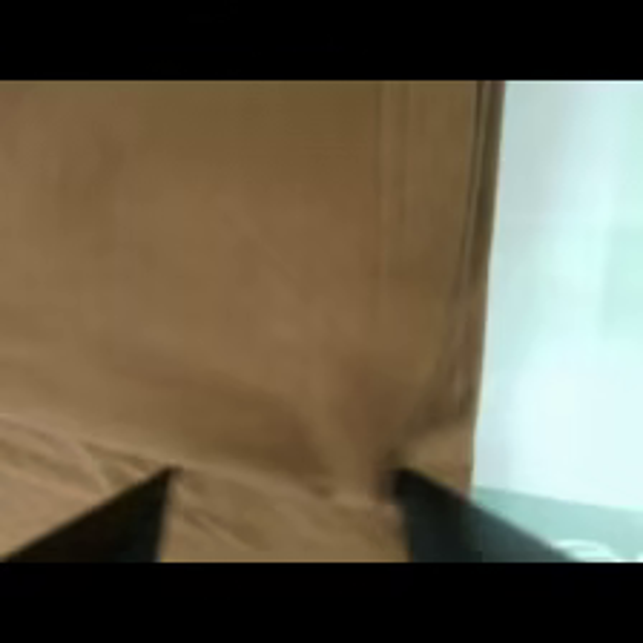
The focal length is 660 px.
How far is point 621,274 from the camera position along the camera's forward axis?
0.158 metres

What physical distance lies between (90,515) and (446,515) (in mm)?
85

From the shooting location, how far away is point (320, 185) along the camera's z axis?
17.2 centimetres

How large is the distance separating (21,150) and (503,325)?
15.5cm

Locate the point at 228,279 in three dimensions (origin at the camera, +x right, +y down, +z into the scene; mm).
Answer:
(-15, -23, 199)

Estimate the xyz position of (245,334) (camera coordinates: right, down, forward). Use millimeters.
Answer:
(-11, -7, 206)

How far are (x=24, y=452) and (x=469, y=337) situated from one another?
0.659ft

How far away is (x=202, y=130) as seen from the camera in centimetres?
17.8

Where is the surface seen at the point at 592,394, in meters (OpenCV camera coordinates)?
(0.084, 0.010, 0.177)

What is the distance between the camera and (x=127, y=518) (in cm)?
15.6

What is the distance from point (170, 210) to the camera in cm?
19.5

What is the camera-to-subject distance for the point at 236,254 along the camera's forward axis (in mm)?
193

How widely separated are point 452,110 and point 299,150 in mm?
40

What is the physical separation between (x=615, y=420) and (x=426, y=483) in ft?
0.177

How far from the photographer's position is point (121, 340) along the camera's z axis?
0.750 ft

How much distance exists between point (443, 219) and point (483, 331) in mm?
34

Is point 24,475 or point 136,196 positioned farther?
point 24,475

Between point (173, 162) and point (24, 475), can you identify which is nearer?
point (173, 162)

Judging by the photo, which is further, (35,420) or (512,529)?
(35,420)

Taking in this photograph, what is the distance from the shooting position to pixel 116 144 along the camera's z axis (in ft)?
0.629

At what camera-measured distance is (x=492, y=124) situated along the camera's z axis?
0.487 feet
